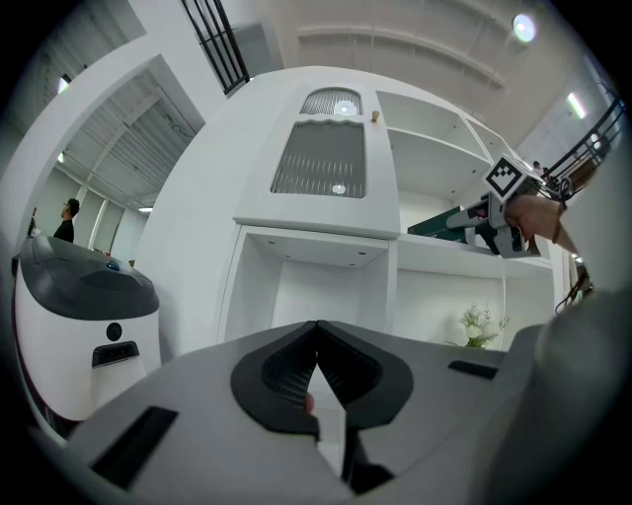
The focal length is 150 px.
How far off is point 246,165 from whoever took this picture (inches)? Tell me briefly.
About 23.6 inches from the camera.
How far off is point 350,242 from whoever took this picture (inches)? Tell me briefly.
About 9.3 inches from the camera.
How far off is point 357,262 from whoever took this picture (inches)? Tell me briefly.
About 14.3 inches from the camera.
How far off is point 439,255 from whoever took this picture (inches)? Tell me briefly.
About 10.4 inches from the camera.
How far off is point 226,345 from whoever took this picture (inches)? Tell me briefly.
About 2.6 inches from the camera.
